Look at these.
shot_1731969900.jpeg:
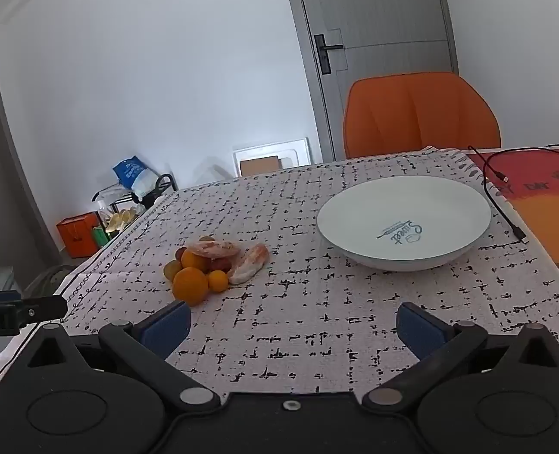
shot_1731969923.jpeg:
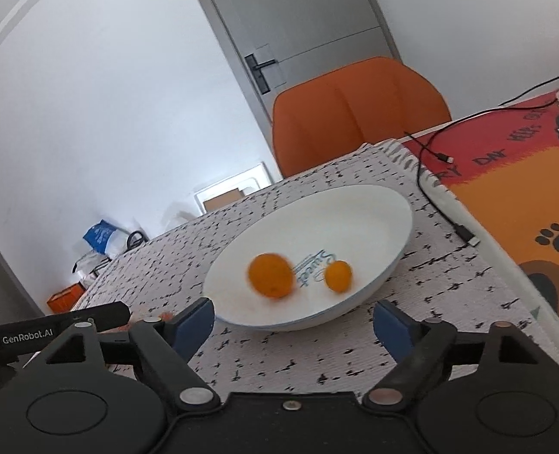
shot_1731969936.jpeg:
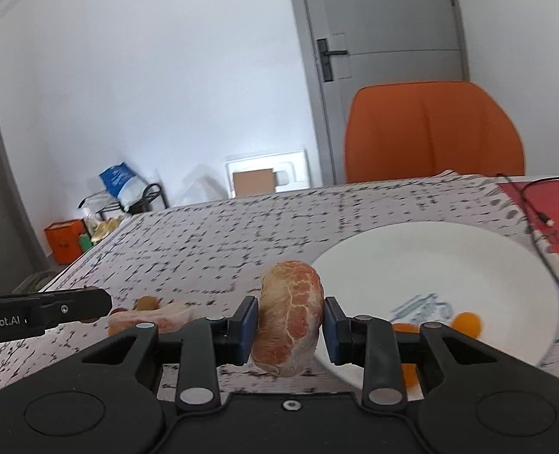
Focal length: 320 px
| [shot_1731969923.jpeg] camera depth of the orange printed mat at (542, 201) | 23.6 cm. |
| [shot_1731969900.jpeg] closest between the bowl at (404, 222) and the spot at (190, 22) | The bowl at (404, 222). |
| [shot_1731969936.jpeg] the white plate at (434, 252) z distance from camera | 27.8 cm. |
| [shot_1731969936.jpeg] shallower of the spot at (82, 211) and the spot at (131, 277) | The spot at (131, 277). |
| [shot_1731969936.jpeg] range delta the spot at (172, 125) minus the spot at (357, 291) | 152.5 cm. |
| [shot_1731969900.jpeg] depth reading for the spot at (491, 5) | 88.4 cm. |
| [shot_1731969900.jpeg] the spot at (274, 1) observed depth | 148.5 cm. |
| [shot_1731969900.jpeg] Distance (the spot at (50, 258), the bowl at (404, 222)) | 299.9 cm. |
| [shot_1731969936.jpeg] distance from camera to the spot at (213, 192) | 180.2 cm. |
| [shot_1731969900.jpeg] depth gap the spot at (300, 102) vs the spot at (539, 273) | 152.0 cm. |
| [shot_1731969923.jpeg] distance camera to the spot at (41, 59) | 151.2 cm. |
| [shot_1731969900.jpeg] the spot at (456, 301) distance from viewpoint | 25.3 cm. |
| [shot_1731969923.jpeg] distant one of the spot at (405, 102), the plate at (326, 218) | The spot at (405, 102). |
